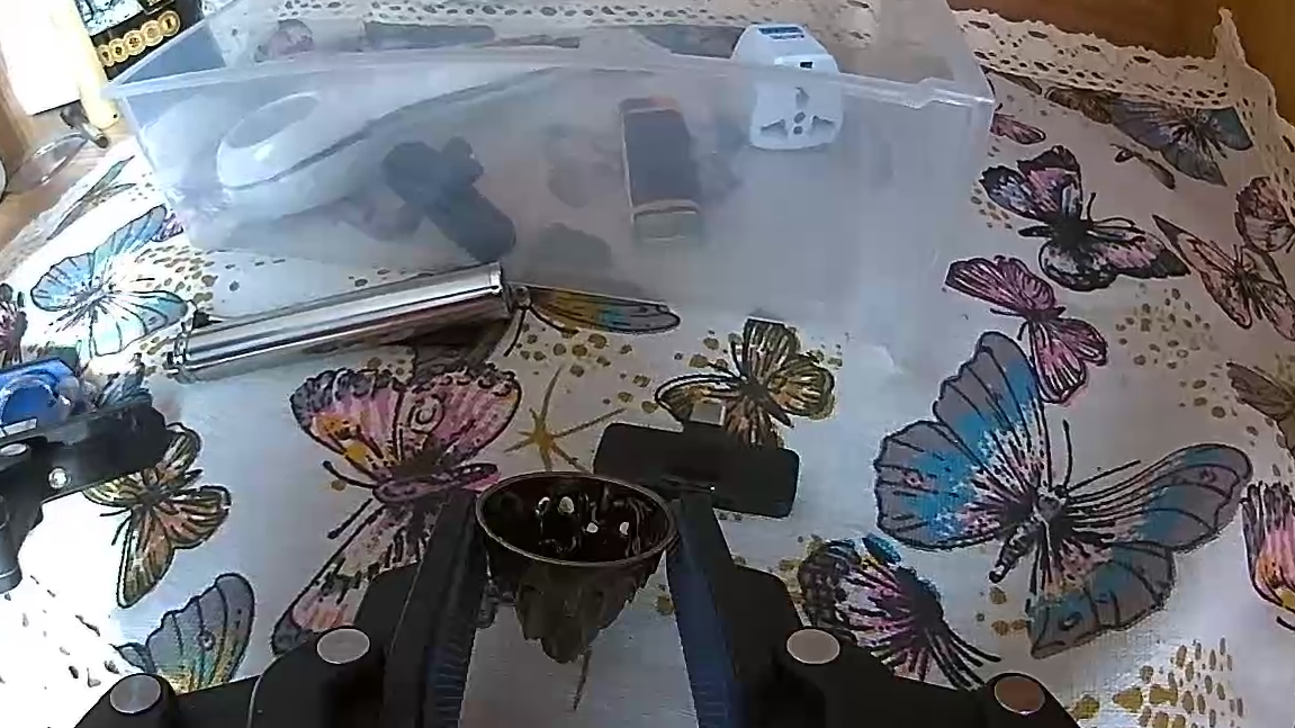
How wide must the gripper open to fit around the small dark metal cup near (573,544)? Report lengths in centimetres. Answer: My estimate is 3.0 cm.
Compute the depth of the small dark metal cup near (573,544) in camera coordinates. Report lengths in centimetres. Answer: 11.1 cm or so.
